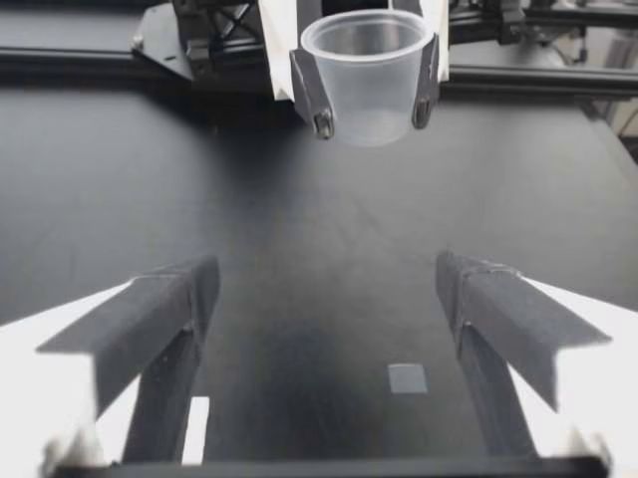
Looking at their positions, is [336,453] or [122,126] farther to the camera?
[122,126]

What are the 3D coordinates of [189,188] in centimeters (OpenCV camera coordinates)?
(-10.3, -3.3, 44.0)

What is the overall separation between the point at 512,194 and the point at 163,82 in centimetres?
30.8

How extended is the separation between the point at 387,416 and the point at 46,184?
28.5cm

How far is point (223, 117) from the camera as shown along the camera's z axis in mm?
515

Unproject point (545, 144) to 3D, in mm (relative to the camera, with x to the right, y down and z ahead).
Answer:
(166, -73, 509)

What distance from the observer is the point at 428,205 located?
440 mm

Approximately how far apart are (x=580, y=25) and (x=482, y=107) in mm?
259

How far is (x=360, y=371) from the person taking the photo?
0.33m

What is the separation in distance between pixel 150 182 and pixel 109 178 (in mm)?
29

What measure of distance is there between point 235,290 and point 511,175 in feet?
0.75

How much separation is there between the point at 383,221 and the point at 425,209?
3.3 cm

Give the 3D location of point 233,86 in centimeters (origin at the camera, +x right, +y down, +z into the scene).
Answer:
(-8.7, -12.5, 52.8)

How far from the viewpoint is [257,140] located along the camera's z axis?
0.49m

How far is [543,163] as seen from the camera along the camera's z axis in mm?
488

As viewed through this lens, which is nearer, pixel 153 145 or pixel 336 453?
pixel 336 453

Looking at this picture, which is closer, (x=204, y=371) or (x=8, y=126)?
(x=204, y=371)

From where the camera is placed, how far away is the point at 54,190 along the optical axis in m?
0.43

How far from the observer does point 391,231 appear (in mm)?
418

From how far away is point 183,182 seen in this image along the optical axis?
0.45 m

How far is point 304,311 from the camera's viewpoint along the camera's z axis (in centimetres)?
36.1
